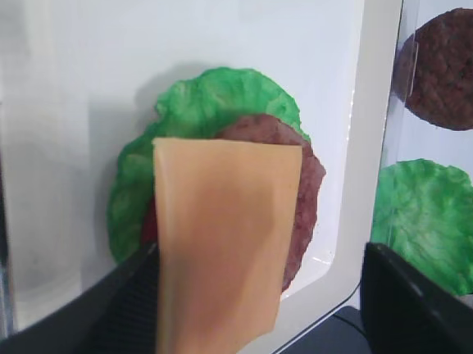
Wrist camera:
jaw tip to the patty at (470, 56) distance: 25.0 centimeters.
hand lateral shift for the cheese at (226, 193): Left by 1.3 centimeters.
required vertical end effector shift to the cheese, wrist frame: Up by 1.3 centimeters.
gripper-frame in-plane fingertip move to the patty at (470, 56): Right by 15.0 centimeters, then up by 3.7 centimeters.
